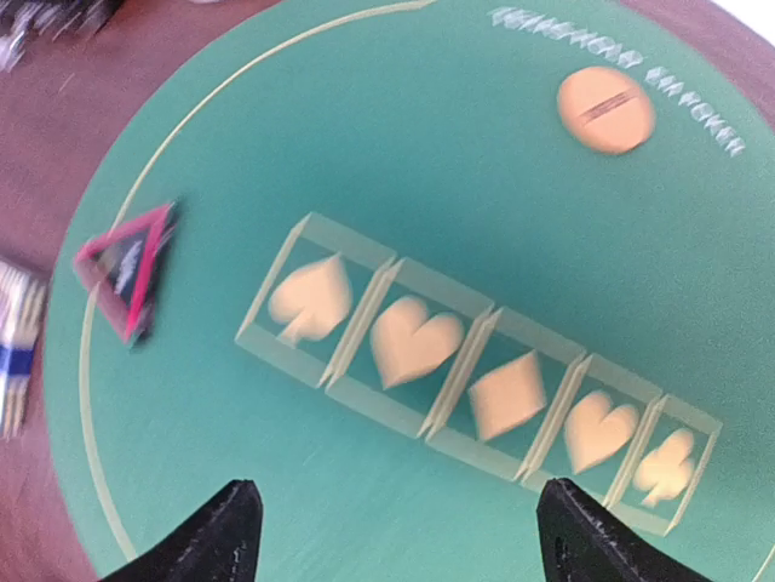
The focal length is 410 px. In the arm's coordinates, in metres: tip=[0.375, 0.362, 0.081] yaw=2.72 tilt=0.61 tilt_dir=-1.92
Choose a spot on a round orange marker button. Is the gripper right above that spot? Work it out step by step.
Round orange marker button: pixel (607, 109)
Where the gripper would land: (408, 455)
Offset right in the image ~ 0.106 m
Offset up in the image ~ 0.157 m
Image right, in the arm's axes = (cos(yaw), sin(yaw)) = (cos(2.72), sin(2.72)) = (-0.912, 0.409)
Image up, in the arm's axes = (-sin(yaw), cos(yaw)) = (-0.409, -0.912)
Move = offset right * image right + offset up * image up = 0.106 * (-0.912, 0.409) + 0.157 * (-0.409, -0.912) = (-0.161, -0.100) m
Goal = tip + move = (0.375, 0.362) + (-0.161, -0.100) = (0.214, 0.262) m
Length of the move = sqrt((-0.161)**2 + (-0.100)**2) = 0.190 m
Lined up (within 0.02 m)? 0.190 >= 0.02, so no
